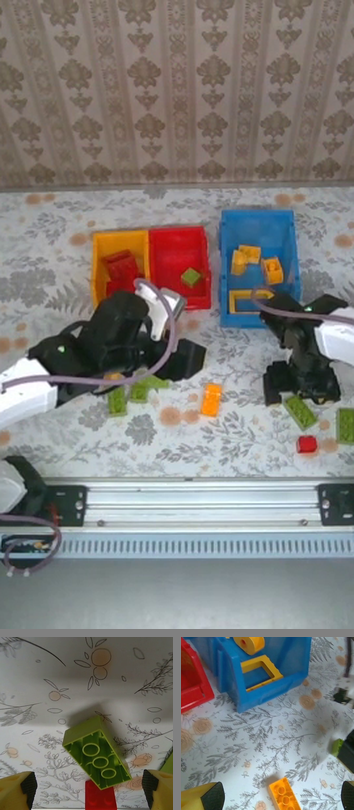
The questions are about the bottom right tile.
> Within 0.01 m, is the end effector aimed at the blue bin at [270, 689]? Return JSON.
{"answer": false}
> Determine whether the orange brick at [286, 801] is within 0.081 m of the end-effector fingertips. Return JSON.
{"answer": false}
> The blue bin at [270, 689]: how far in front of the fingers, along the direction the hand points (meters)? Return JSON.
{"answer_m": 0.197}
